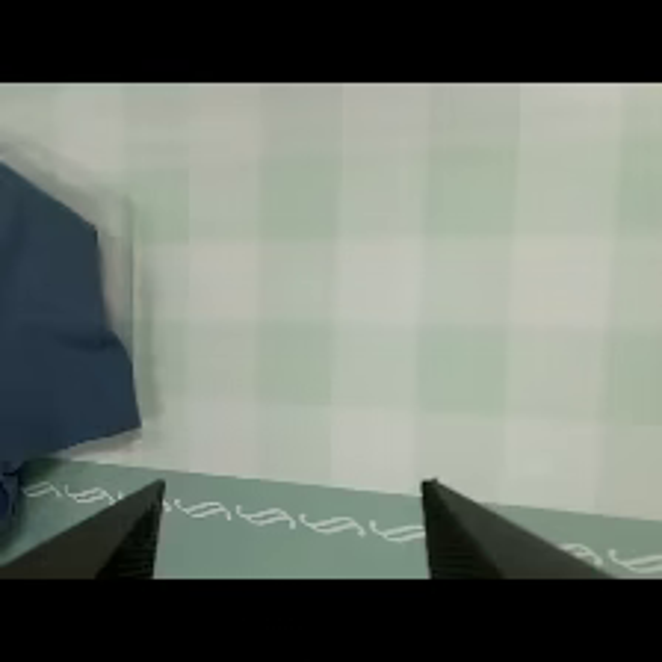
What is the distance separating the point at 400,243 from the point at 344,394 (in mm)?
76

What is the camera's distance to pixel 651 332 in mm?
280

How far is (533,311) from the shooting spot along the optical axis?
0.295 meters

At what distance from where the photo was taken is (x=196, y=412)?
1.165 feet

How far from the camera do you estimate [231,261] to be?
0.339 metres

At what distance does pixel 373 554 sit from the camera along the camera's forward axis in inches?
12.92

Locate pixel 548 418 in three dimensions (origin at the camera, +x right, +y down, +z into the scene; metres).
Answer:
(0.114, 0.022, 0.296)

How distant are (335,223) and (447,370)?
3.42 inches

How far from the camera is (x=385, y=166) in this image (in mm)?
309

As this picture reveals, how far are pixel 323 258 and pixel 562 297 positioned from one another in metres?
0.108

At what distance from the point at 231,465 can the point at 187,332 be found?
0.073m

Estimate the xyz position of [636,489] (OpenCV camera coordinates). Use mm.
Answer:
(147, 51, 287)

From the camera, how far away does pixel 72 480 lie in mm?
386

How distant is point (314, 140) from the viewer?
1.046 feet

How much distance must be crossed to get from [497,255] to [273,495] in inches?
6.24

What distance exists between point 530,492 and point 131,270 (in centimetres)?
22.5

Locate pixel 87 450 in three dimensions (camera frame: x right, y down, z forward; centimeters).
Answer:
(-11.2, 4.6, 38.0)

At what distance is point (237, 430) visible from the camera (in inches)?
13.71
